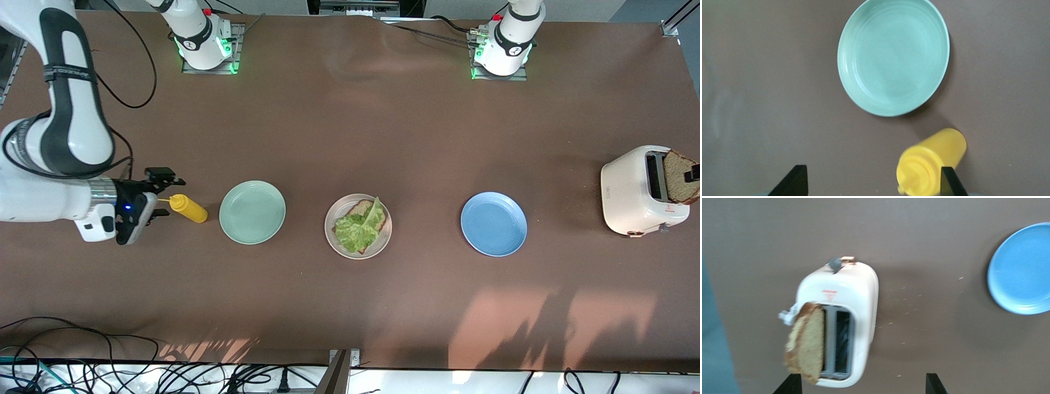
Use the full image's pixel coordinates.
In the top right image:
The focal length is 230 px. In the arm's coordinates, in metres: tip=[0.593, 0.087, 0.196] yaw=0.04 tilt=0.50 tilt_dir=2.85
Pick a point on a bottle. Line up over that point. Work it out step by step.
Bottle: at (932, 167)
Where the gripper would land: (906, 154)
Offset right in the picture: about 0.025 m
Offset up in the picture: about -0.009 m
Picture right, in the arm's axes = (cos(yaw), sin(yaw)) = (cos(0.04), sin(0.04)) = (0.999, 0.040)
Picture up, in the arm's axes = (-sin(yaw), cos(yaw)) = (-0.040, 0.999)
Move = offset right * picture right + offset up * picture up = 0.025 * (0.999, 0.040) + (-0.009) * (-0.040, 0.999) = (0.025, -0.008) m
Target = tip + move = (0.593, 0.087) + (0.025, -0.008) = (0.618, 0.079) m
Length of the move = sqrt(0.025^2 + (-0.008)^2) = 0.026 m
Lined up already (within 0.02 m)? 0.026 >= 0.02, so no
